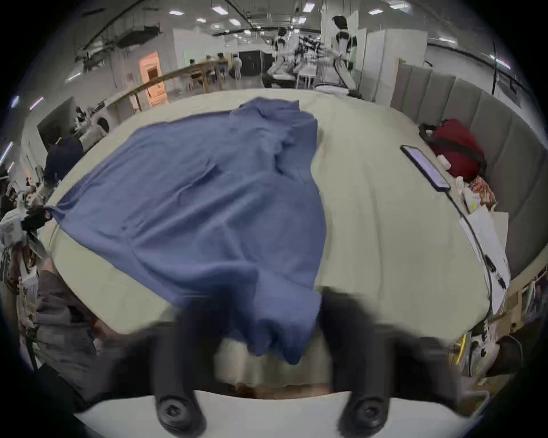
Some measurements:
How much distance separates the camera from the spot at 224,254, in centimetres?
11.7 cm
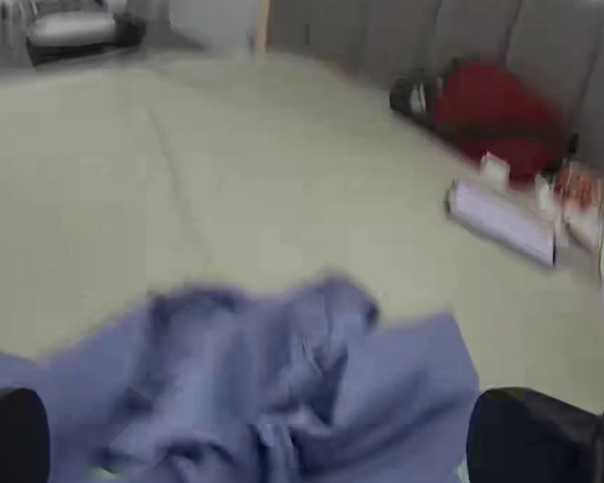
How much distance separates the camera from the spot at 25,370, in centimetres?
20.6 cm
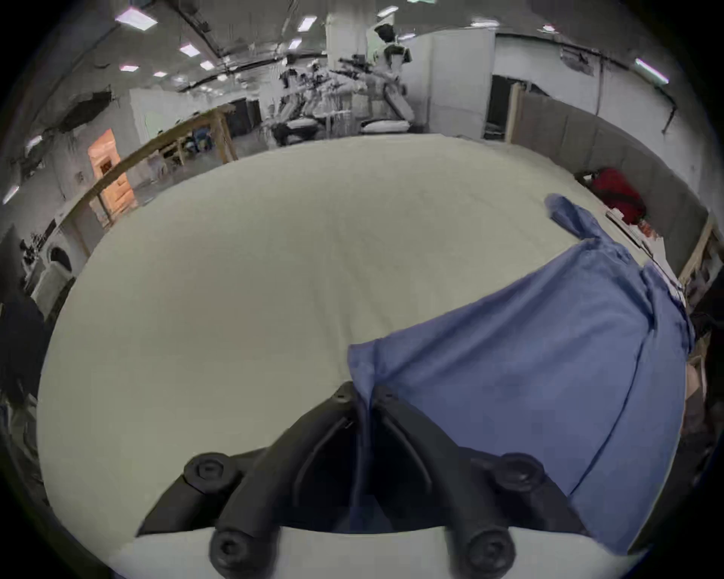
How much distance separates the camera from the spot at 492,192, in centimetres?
31.6 cm
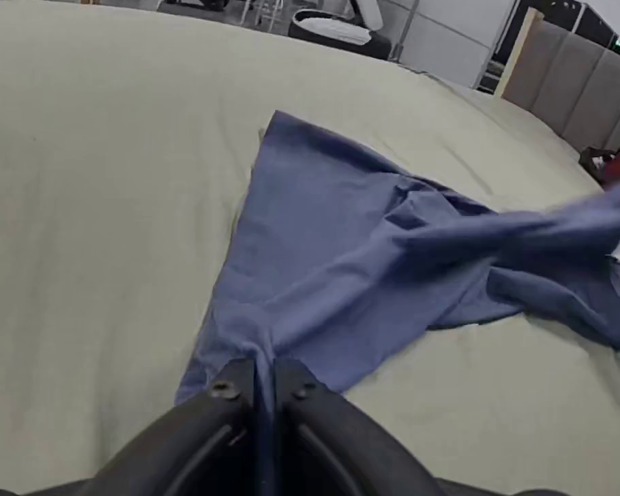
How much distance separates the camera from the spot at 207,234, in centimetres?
27.0 cm
